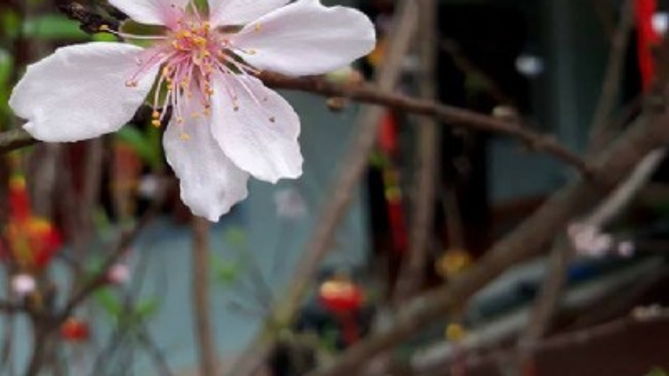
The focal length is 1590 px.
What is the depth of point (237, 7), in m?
0.202
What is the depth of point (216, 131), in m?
0.204
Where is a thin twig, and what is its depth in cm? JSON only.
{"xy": [434, 112], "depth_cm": 23.5}
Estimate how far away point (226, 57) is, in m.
0.212
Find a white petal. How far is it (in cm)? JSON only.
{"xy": [82, 91], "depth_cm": 19.8}
